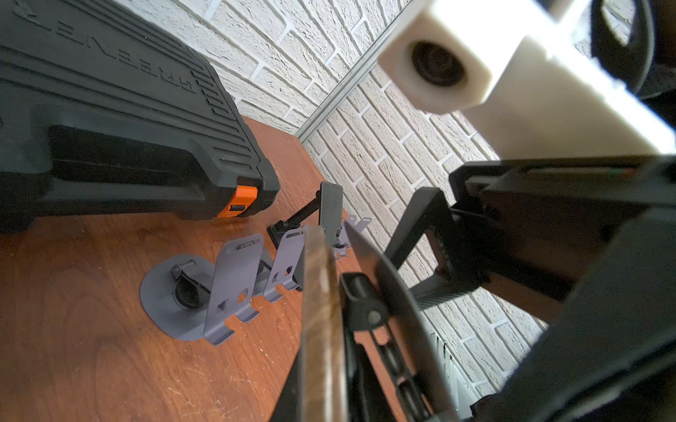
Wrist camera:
Q: What depth would a depth sensor at the camera report for point [469, 387]?
A: About 0.659m.
Q: Next: point [366, 390] or point [205, 240], which is closer to the camera?
A: Point [366, 390].
Q: how much further is point [191, 122] than point [89, 78] from the cam
A: About 0.069m.
